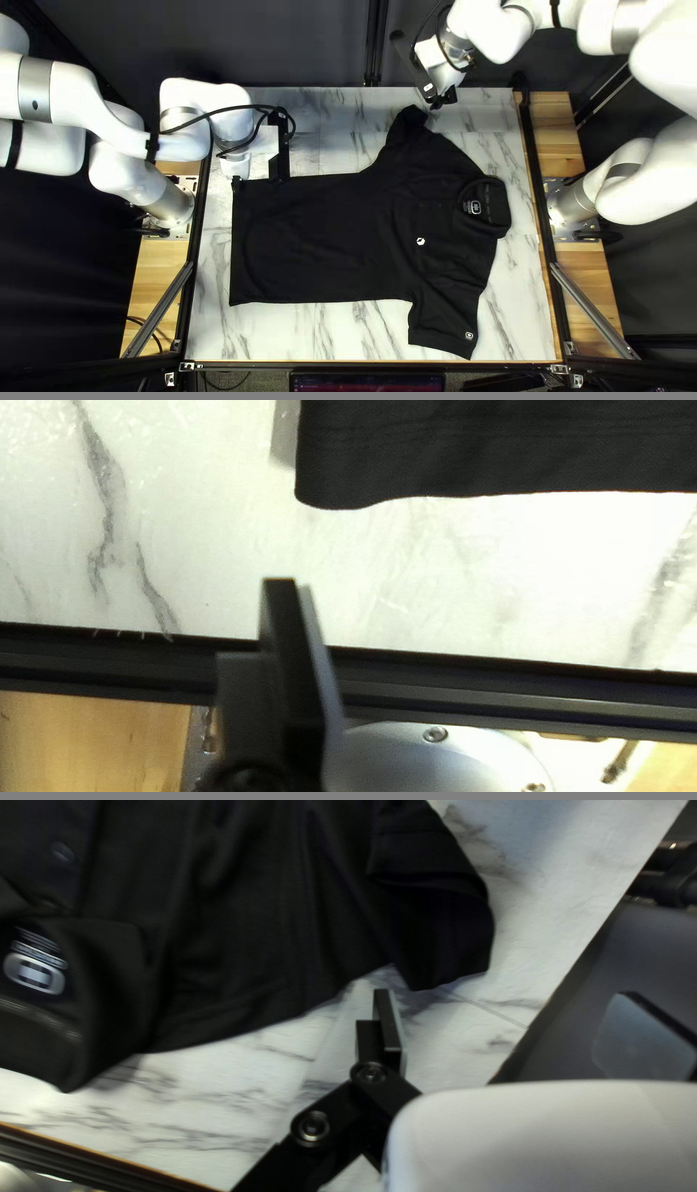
The range from the camera to the spot at (403, 420) is 266 mm.
Looking through the camera, the spot at (634, 704) is about 355 mm away.
Measured from the camera, the closer of the spot at (215, 420) and the spot at (141, 707) is the spot at (215, 420).
Seen from the camera, the spot at (3, 504) lies at a depth of 276 mm.
